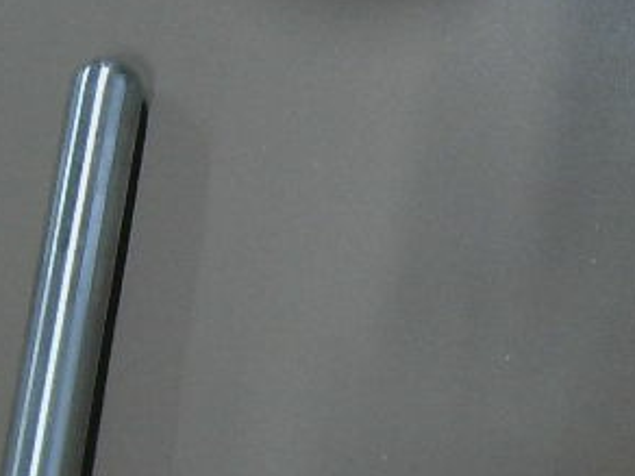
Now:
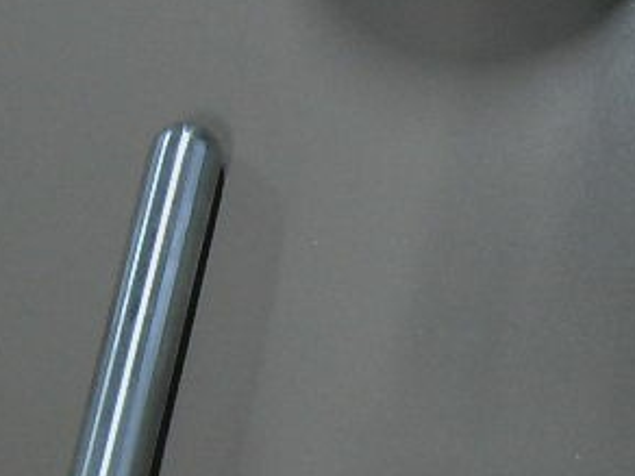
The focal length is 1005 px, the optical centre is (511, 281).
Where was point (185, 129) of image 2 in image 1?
[104, 64]
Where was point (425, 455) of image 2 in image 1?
[360, 366]
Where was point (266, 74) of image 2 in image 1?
[182, 8]
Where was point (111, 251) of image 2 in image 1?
[42, 190]
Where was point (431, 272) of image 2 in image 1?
[356, 190]
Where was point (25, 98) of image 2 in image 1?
out of view
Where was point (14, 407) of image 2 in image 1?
out of view
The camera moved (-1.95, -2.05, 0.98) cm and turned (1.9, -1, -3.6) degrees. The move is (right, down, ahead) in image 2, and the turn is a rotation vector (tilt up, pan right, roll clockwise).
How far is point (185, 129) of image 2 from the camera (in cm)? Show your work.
Match in image 1: (104, 64)
Lens distortion: small
With the camera's turn undone = (104, 64) rotated by (-1.9, 1, 3.6) degrees = (140, 76)
Parallax in y = 76 − 129 = -53 px
Pixels from centre = 76 − 281 = -205 px
Depth = (focal length × move down − pixels from centre × move ahead) / parallax = (1005 × (-2.05) − (-205) × 0.98) / (-53) = (-2060.25 − (-200.9)) / (-53) = -1859.35 / (-53) = 35.1 cm
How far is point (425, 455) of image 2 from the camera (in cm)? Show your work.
Match in image 1: (360, 366)
Lens distortion: small
With the camera's turn undone = (360, 366) rotated by (-1.9, 1, 3.6) degrees = (371, 390)
Parallax in y = 390 − 455 = -65 px
Pixels from centre = 390 − 281 = 109 px
Depth = (focal length × move down − pixels from centre × move ahead) / parallax = (1005 × (-2.05) − 109 × 0.98) / (-65) = (-2060.25 − 106.82) / (-65) = -2167.07 / (-65) = 33.3 cm
